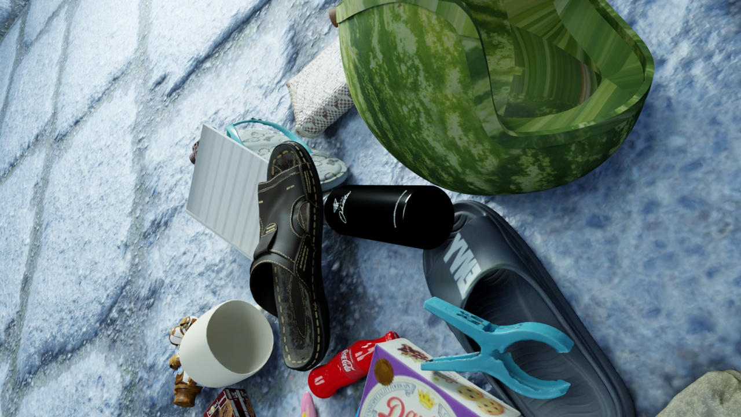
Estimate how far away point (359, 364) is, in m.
0.562
